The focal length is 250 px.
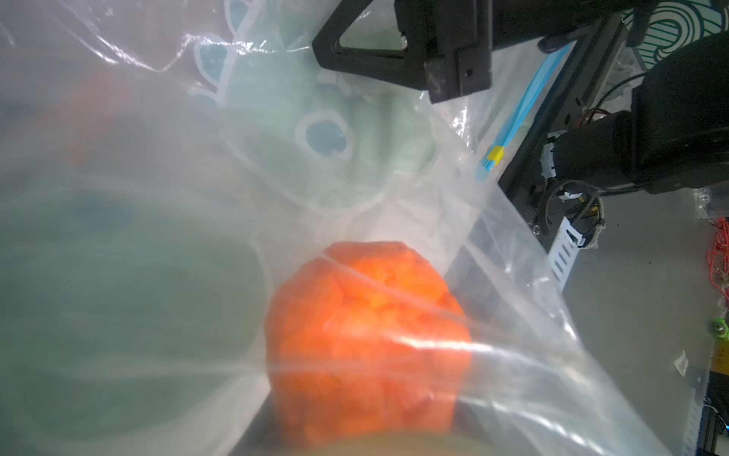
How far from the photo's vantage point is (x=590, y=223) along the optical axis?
29.9 centimetres

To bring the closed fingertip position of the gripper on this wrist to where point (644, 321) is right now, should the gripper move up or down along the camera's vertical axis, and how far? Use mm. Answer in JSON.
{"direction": "down", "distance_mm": 61}

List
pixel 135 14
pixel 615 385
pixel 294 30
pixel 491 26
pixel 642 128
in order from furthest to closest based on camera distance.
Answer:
pixel 615 385, pixel 642 128, pixel 294 30, pixel 135 14, pixel 491 26

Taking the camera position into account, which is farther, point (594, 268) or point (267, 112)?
point (594, 268)

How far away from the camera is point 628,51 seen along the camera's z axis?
37.1 cm

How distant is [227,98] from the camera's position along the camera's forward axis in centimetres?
15.6

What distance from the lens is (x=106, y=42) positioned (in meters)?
0.13

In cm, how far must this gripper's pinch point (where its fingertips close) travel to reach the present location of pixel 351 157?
13.1

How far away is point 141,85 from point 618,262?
49.1 centimetres

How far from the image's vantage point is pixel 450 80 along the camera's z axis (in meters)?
0.13

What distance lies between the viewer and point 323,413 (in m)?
0.07

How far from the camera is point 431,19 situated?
13.2cm

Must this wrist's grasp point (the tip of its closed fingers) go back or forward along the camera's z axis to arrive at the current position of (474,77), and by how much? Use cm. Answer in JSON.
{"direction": "forward", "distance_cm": 2.9}

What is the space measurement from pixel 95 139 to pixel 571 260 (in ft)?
1.34

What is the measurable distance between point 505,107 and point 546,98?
68 millimetres

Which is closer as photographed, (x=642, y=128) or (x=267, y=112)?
(x=267, y=112)

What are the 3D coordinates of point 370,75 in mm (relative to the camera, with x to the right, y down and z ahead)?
(6, -91, 160)

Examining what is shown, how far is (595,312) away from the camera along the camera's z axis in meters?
0.29

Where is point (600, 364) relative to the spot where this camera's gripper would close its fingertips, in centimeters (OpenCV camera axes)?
(27.2, 9.2, 19.4)

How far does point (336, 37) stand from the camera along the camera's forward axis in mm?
156

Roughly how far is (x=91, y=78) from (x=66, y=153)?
1.49 inches

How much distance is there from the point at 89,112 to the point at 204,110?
0.167ft

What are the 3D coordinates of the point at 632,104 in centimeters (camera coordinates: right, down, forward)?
(23.4, -10.1, 22.0)

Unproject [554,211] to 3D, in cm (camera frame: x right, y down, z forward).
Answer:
(20.3, -1.9, 26.7)

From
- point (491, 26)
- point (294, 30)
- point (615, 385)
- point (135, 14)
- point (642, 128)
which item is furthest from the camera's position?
point (615, 385)

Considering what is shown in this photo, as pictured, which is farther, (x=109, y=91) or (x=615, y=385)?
(x=615, y=385)

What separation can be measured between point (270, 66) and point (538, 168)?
26.9cm
